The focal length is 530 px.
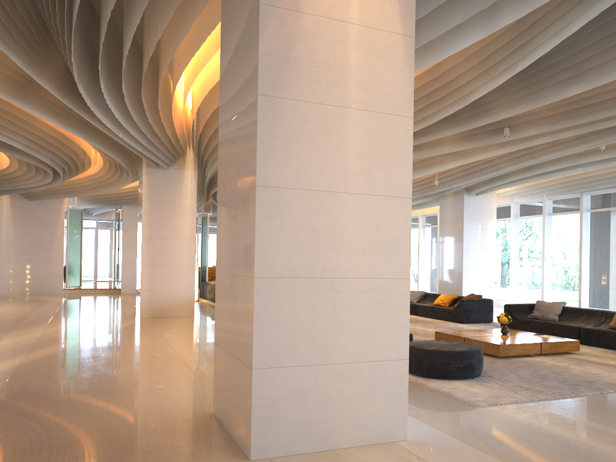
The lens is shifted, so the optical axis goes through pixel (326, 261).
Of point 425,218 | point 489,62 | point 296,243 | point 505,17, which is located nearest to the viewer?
point 296,243

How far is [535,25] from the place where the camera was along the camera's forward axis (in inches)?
208

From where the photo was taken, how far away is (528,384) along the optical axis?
20.0ft

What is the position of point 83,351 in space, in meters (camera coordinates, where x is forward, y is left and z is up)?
(7.80, 3.55, -1.31)

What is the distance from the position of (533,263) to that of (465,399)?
12.9m

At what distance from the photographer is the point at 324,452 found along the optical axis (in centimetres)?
382

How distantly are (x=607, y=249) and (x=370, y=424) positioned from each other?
42.6 ft

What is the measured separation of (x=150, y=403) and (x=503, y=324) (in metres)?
6.01

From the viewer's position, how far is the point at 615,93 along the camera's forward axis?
7.13 metres

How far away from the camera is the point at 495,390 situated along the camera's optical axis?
5802 mm

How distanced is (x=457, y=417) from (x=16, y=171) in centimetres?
1550

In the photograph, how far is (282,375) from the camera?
3721 millimetres

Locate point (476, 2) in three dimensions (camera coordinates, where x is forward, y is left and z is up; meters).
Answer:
(4.69, -1.32, 2.28)

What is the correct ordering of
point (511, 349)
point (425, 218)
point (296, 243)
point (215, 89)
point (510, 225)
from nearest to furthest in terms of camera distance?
point (296, 243) → point (511, 349) → point (215, 89) → point (510, 225) → point (425, 218)

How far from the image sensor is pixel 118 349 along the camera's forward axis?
808 cm

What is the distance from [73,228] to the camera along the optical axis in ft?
69.2

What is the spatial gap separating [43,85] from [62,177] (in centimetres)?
982

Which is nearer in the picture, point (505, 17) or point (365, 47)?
point (365, 47)

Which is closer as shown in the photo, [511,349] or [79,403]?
[79,403]

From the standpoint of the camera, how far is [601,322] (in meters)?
9.73

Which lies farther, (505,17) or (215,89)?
(215,89)

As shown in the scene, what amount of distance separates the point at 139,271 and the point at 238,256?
944 centimetres

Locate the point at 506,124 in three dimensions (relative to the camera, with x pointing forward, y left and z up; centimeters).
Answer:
(874, -294, 225)
